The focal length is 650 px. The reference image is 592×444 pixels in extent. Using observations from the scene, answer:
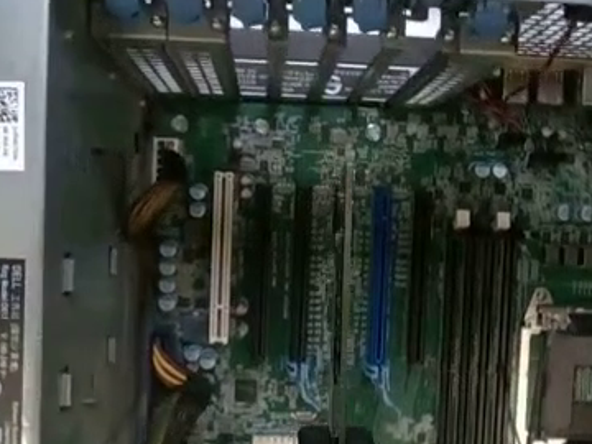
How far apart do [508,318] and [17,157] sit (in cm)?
25.7

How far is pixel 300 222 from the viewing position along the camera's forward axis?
0.34 m

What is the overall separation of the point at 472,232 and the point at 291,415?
13.5 cm

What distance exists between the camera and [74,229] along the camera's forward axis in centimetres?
21.8

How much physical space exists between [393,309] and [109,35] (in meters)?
0.20

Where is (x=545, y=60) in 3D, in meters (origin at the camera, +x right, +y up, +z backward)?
(0.117, 0.076, -0.308)

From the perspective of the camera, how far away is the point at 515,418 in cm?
34.2

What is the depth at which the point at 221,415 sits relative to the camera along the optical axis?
336 millimetres

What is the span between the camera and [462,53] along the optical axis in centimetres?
23.3

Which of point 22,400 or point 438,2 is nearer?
point 22,400

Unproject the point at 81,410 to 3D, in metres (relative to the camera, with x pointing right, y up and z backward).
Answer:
(-0.078, -0.068, -0.230)

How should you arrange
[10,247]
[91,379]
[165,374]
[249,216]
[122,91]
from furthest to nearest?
[249,216], [165,374], [122,91], [91,379], [10,247]

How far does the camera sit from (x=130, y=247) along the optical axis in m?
0.31

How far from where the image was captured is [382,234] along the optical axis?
33.1cm

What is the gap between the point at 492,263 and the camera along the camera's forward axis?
13.40 inches

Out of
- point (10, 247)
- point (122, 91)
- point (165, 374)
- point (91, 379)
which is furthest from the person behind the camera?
point (165, 374)

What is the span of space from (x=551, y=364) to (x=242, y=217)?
182 millimetres

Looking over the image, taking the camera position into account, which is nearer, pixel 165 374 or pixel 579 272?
pixel 165 374

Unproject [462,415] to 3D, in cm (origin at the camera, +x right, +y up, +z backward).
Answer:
(8.8, -10.2, -33.9)

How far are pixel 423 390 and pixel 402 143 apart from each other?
131 millimetres

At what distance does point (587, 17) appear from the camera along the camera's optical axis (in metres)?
0.21

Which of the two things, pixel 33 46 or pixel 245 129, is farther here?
pixel 245 129

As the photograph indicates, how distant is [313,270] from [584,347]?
0.15 metres
